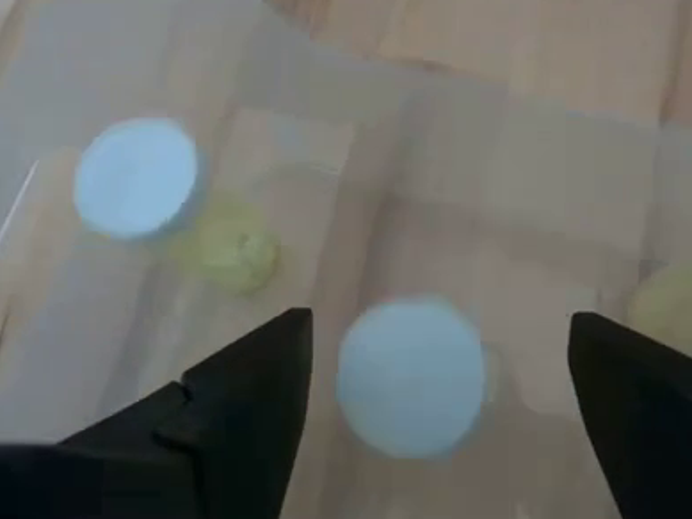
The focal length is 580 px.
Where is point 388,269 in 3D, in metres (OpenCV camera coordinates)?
(0.013, 0.003, 0.164)

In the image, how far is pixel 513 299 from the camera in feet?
0.515

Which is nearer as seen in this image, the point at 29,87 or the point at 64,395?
the point at 64,395

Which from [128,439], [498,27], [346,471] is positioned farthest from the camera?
[498,27]

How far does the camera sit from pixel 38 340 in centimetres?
17.3

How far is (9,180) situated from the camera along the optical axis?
0.616 ft

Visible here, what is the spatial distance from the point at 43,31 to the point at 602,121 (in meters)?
0.186

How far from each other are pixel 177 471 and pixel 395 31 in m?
0.161

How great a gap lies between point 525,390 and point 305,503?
0.065 metres

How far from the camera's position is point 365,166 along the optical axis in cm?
17.3

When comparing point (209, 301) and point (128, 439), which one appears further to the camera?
point (209, 301)

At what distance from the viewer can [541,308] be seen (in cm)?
15.5

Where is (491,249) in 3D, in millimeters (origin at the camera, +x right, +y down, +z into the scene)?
(42, -3, 161)

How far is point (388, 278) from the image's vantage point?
0.536 ft

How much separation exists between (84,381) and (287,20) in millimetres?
127

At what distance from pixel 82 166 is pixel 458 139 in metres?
0.103

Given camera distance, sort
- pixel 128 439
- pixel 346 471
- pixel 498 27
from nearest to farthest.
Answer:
pixel 128 439
pixel 346 471
pixel 498 27

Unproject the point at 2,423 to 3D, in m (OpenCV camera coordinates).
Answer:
(-0.093, 0.045, 0.167)

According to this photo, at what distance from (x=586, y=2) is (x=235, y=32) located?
0.377 ft

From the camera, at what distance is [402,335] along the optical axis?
94mm

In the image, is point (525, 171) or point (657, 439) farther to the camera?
point (525, 171)

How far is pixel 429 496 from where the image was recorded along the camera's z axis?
148mm

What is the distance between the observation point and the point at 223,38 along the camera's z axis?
19.1cm
